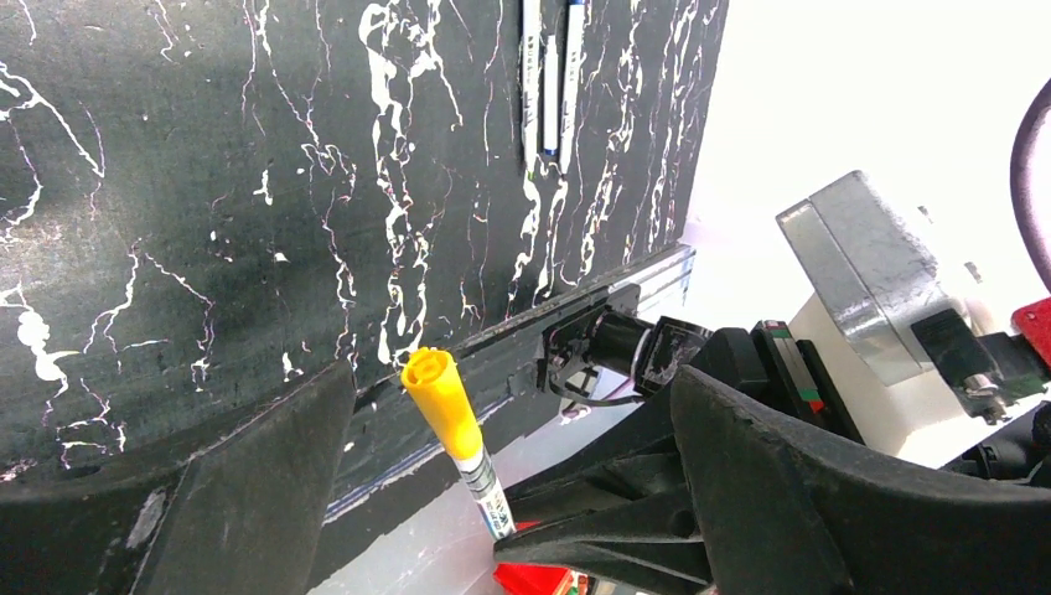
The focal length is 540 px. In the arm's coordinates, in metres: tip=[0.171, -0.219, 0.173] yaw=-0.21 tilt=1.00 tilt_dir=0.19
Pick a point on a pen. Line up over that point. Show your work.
Pen: at (574, 30)
Going straight down, the gripper lands at: (209, 236)
Gap right in the image ≈ 0.283 m
Gap up in the image ≈ 0.063 m
Image right, in the arm's axes = (cos(yaw), sin(yaw)) = (cos(-0.21), sin(-0.21)) = (0.978, -0.208)
Image up, in the arm's axes = (-sin(yaw), cos(yaw)) = (0.208, 0.978)
Move = gap right × image right + gap up × image up = 0.283 × (0.978, -0.208) + 0.063 × (0.208, 0.978) = (0.290, 0.003) m
Target = tip + move = (0.171, -0.219) + (0.290, 0.003) = (0.461, -0.216) m
Distance to move = √(0.290² + 0.003²) = 0.290 m
Lined up to begin with (within 0.02 m)? 0.290 ≥ 0.02, so no
